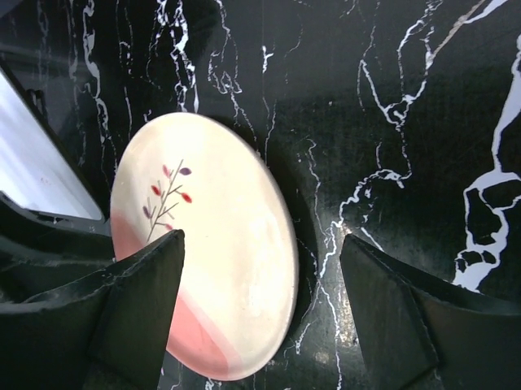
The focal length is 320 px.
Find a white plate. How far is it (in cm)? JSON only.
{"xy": [238, 290], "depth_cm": 23.0}
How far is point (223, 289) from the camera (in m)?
0.240
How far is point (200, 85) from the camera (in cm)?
23.6
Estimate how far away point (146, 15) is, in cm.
26.1
